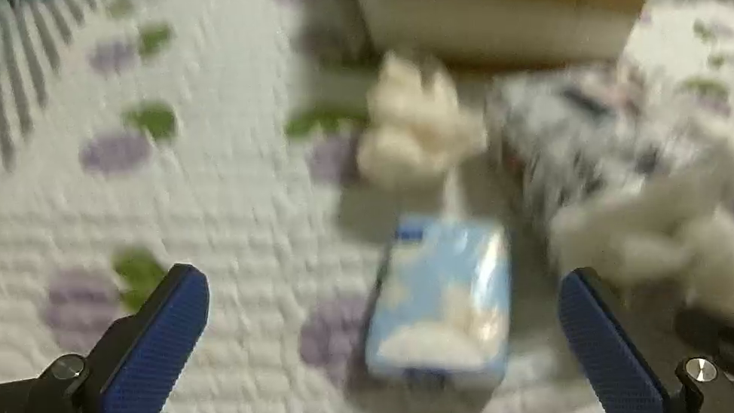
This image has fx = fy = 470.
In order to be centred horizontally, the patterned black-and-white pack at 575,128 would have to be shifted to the left.
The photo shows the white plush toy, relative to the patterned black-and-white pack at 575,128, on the left.
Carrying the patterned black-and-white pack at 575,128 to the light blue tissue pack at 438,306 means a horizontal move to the left in the frame.
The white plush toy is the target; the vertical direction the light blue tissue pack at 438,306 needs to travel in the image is up.
